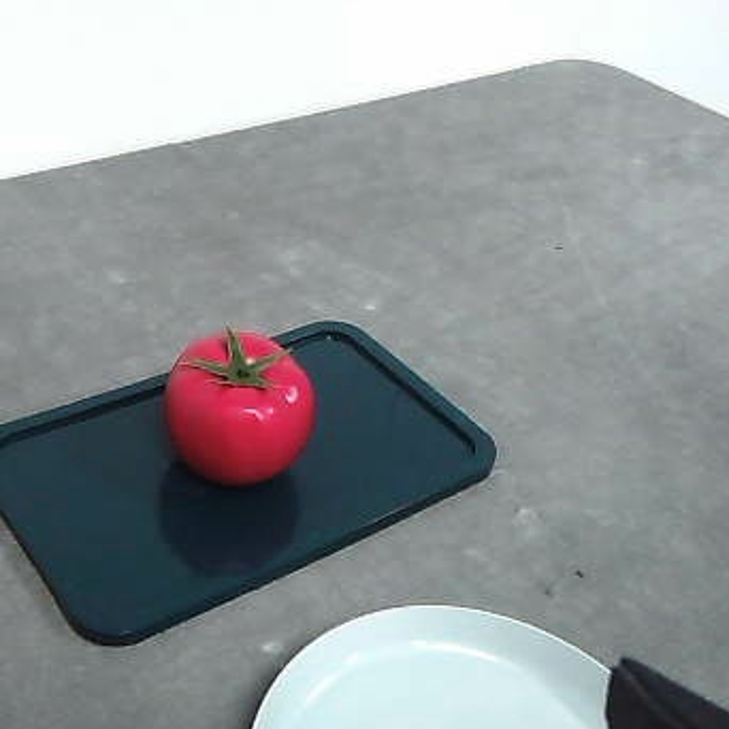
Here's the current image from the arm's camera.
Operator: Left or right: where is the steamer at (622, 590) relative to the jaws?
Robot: can't see any steamer
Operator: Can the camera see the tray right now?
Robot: yes
